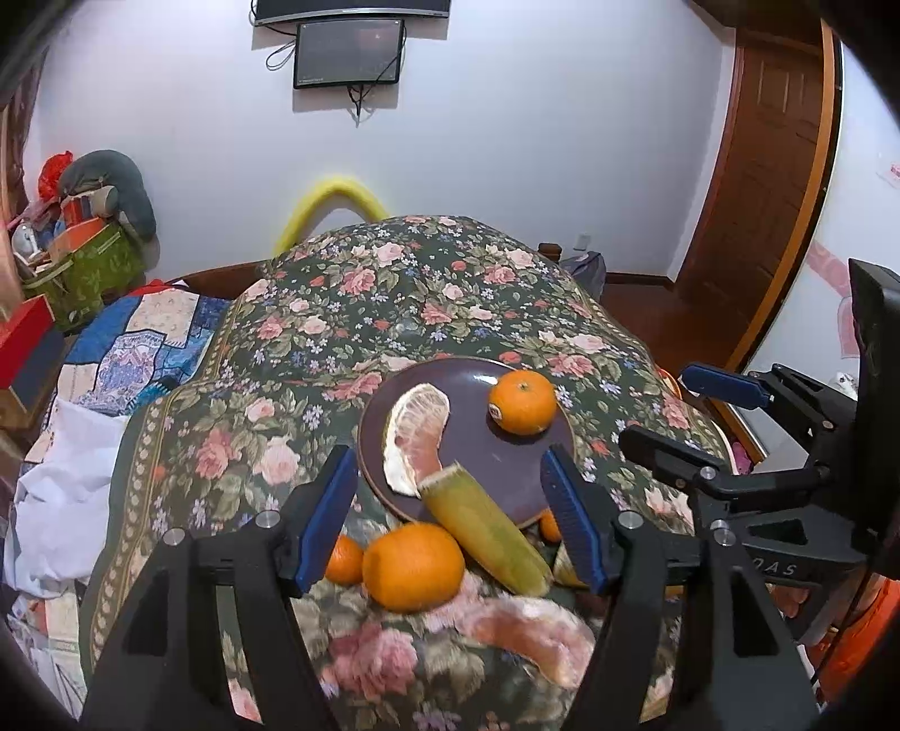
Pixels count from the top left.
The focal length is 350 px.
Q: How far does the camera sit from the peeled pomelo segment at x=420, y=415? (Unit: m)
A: 0.307
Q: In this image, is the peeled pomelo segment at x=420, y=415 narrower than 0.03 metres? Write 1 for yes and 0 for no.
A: 0
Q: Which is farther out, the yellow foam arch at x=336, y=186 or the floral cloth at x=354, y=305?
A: yellow foam arch
